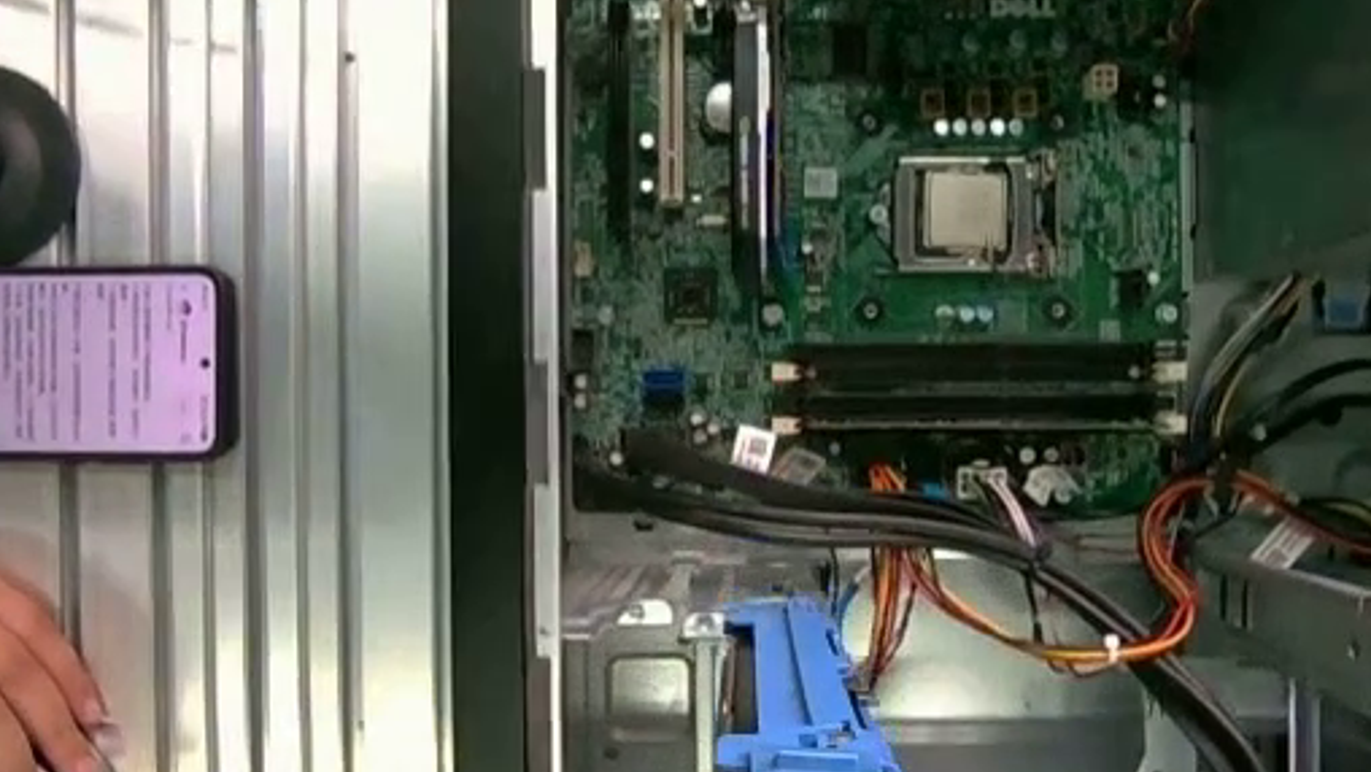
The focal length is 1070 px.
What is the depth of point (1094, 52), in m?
0.420
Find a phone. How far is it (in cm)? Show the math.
Position in the image: (41, 363)
Edge pixels: (56, 268), (56, 457)
Size in pixels = 457 - 268 = 189 px
Physical size ≈ 7.7 cm
Distance = focal length × physical size / size in pixels = 1070 × 7.7 / 189 = 43.6 cm
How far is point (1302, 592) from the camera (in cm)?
32.8
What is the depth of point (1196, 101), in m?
0.426
